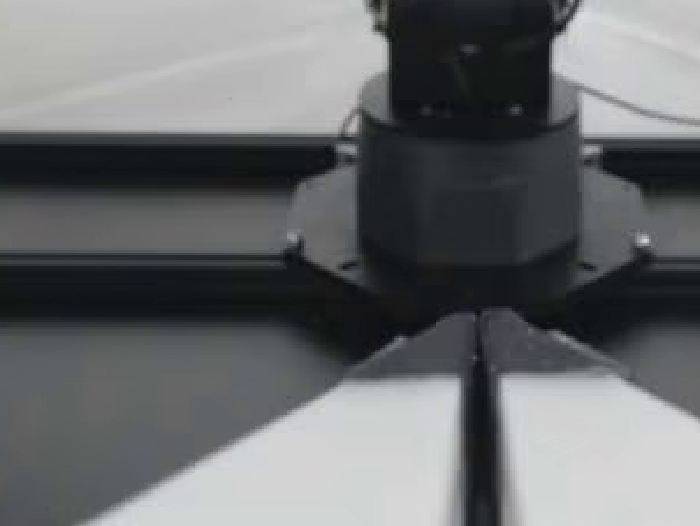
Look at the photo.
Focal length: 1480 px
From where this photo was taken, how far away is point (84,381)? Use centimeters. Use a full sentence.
The camera sees point (84,381) at a depth of 73 cm.

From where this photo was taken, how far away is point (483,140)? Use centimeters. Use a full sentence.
The camera sees point (483,140) at a depth of 74 cm.

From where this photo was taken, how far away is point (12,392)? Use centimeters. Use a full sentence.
The camera sees point (12,392) at a depth of 73 cm.

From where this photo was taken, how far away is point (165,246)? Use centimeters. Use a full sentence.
The camera sees point (165,246) at a depth of 86 cm.

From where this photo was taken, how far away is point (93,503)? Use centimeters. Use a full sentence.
The camera sees point (93,503) at a depth of 65 cm.

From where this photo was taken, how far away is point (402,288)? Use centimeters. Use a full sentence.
The camera sees point (402,288) at a depth of 76 cm.

